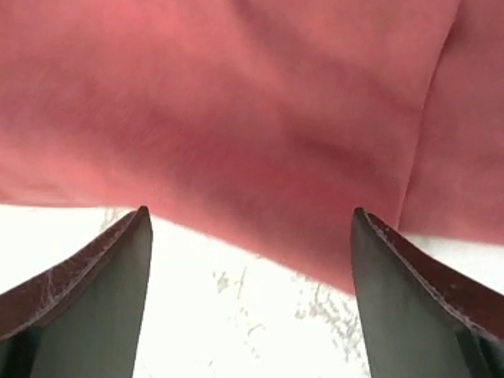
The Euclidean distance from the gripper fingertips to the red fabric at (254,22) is 0.071 m.
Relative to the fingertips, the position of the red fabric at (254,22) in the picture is higher.
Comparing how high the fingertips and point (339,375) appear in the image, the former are higher.
